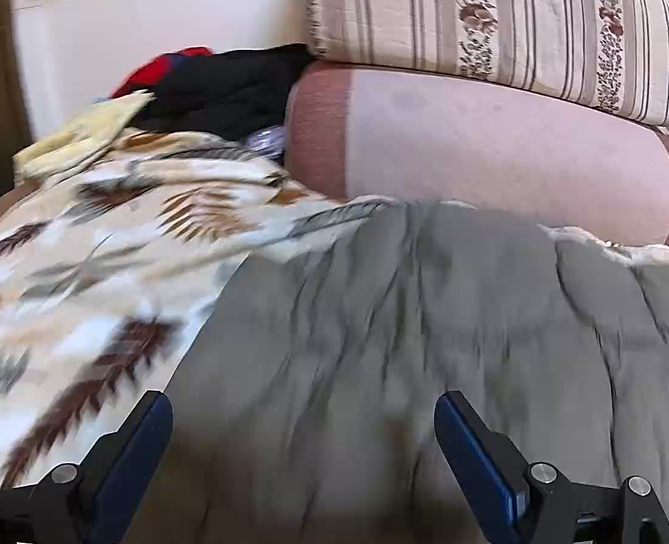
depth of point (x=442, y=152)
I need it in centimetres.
52.6 cm.

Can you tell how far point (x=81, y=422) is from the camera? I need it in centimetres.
21.3 cm.

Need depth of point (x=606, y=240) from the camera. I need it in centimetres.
53.2 cm.

